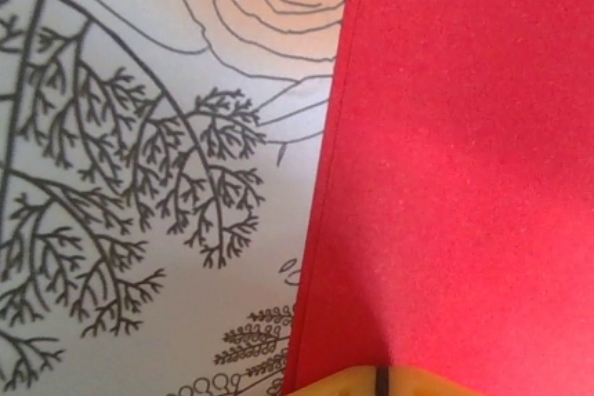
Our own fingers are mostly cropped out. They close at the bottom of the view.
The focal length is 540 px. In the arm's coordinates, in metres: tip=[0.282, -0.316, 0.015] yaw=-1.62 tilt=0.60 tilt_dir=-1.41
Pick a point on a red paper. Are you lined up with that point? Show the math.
Red paper: pixel (567, 142)
Going straight down, the gripper lands at: (378, 389)
Error right in the picture ≈ 0.041 m
Error up in the picture ≈ 0.039 m
Picture right, in the arm's axes = (cos(yaw), sin(yaw)) = (cos(-1.62), sin(-1.62)) = (-0.049, -0.999)
Picture up, in the arm's axes = (-sin(yaw), cos(yaw)) = (0.999, -0.049)
Move = error right × picture right + error up × picture up = 0.041 × (-0.049, -0.999) + 0.039 × (0.999, -0.049) = (0.037, -0.043) m
Target = tip + move = (0.282, -0.316) + (0.037, -0.043) = (0.319, -0.359) m
Length of the move = √(0.037² + (-0.043)²) = 0.057 m
Lined up (within 0.02 m)? 0.057 ≥ 0.02, so no
